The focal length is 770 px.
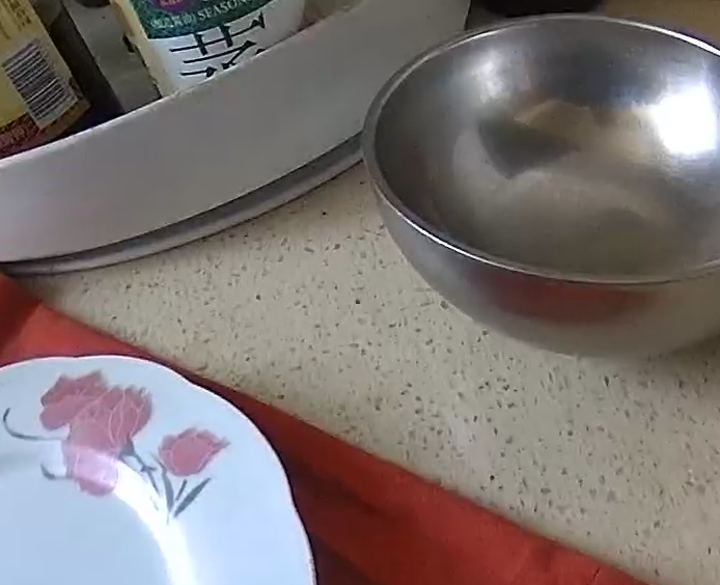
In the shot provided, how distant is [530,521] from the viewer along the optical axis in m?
0.173

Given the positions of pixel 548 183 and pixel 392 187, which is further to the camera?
pixel 548 183

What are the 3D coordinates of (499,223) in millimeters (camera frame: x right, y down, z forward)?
(38, -19, 206)

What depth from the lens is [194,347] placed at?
23.4 centimetres

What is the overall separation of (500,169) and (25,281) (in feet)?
0.589

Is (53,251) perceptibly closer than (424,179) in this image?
No

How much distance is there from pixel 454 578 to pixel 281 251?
13.0cm

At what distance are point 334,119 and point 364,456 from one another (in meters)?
0.121

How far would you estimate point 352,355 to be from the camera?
0.219m

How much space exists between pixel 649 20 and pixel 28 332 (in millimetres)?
297

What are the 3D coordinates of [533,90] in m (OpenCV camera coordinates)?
(0.052, -0.060, 0.221)

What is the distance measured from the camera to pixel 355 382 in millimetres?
212

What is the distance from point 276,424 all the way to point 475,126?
10.2cm

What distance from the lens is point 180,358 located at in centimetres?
23.2

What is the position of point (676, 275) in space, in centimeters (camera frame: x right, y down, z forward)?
(6.4, -0.6, 14.8)

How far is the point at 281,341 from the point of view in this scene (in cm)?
22.8

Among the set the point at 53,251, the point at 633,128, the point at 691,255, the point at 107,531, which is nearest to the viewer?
the point at 107,531

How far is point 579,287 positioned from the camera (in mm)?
152

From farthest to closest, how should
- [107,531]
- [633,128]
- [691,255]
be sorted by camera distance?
[633,128] > [691,255] > [107,531]

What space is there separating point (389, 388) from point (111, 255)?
11.9 centimetres

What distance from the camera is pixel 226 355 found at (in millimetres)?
229

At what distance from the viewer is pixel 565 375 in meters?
0.200

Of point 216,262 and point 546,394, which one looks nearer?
point 546,394
